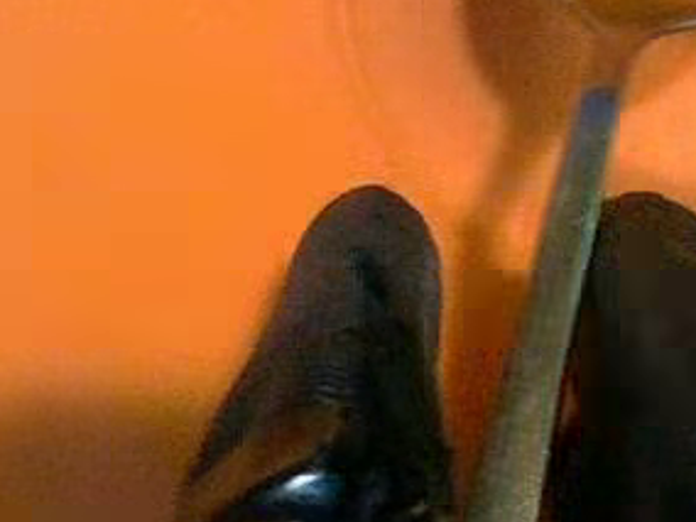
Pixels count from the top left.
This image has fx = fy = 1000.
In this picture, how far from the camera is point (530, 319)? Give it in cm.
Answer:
It's about 8.5 cm away.
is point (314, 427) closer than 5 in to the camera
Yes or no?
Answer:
yes
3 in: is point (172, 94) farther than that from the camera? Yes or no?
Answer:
yes
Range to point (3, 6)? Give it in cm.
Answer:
That's 12.4 cm.
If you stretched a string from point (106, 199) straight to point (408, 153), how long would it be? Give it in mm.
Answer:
My estimate is 39 mm.
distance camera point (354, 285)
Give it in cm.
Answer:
8.0 cm.
